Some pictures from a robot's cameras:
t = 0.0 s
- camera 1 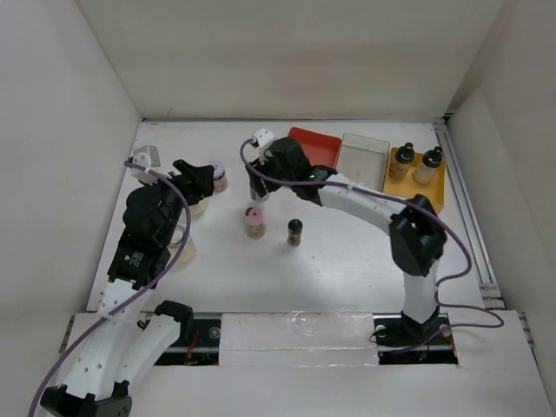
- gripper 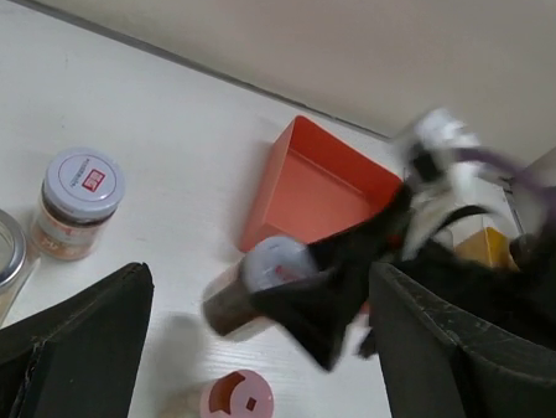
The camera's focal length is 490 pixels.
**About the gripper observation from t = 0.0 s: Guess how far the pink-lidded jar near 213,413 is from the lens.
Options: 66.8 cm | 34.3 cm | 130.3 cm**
34.3 cm

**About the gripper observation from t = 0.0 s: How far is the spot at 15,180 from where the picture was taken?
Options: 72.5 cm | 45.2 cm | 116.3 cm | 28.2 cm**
45.2 cm

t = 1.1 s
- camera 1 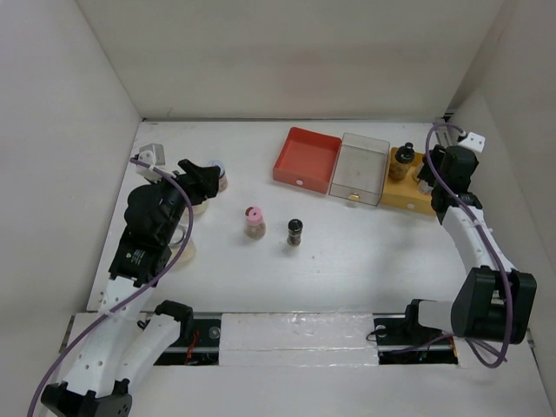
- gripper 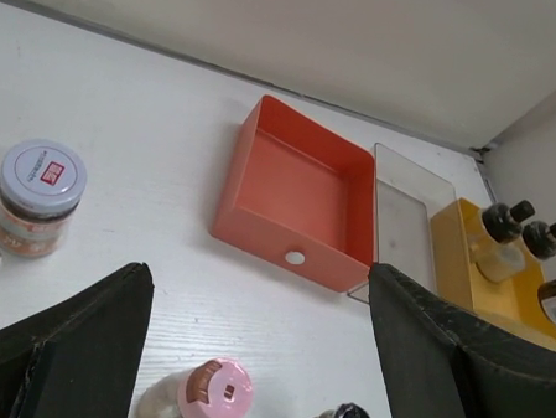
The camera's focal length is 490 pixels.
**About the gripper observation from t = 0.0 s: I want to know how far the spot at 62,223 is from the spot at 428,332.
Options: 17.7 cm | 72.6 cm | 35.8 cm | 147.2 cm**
35.8 cm

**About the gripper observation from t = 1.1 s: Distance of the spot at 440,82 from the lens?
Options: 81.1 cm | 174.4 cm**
81.1 cm

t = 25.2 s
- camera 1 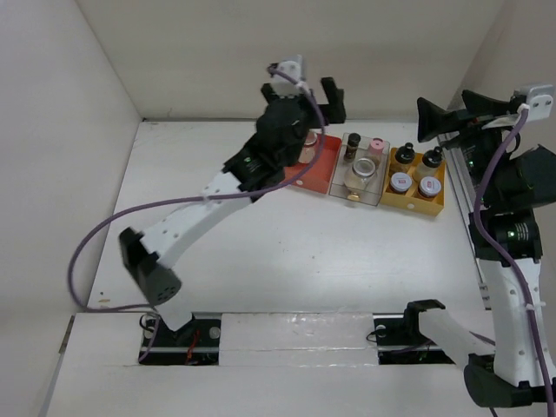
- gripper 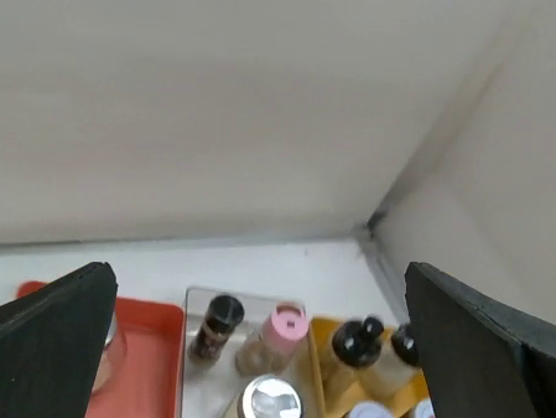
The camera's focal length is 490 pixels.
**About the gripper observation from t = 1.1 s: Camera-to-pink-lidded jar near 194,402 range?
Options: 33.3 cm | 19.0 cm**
33.3 cm

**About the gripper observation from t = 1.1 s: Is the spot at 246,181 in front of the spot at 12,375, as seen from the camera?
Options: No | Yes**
No

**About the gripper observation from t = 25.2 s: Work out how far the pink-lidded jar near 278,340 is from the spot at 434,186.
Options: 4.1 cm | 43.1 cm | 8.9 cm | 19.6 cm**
43.1 cm

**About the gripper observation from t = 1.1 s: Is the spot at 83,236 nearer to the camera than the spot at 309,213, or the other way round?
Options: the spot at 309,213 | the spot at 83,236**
the spot at 83,236

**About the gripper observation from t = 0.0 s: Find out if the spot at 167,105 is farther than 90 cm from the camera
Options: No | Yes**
No

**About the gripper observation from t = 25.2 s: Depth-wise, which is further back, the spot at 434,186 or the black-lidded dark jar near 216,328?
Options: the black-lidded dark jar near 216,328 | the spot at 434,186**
the spot at 434,186

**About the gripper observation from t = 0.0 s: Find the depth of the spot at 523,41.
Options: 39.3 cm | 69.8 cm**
69.8 cm

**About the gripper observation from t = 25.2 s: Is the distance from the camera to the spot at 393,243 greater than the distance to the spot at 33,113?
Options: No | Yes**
Yes

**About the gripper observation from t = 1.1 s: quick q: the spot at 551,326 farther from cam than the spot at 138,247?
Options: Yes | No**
Yes

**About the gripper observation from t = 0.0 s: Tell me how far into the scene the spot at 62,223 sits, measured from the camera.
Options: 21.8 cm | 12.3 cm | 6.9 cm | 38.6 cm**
38.6 cm

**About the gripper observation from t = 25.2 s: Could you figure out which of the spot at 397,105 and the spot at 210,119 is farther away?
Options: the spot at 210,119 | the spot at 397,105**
the spot at 397,105

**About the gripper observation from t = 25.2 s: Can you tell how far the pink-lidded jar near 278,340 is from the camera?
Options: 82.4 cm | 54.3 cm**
54.3 cm

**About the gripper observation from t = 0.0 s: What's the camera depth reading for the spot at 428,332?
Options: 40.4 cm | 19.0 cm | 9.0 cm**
9.0 cm

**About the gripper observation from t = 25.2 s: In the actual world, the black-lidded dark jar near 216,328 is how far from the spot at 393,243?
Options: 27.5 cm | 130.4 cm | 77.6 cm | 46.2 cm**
46.2 cm

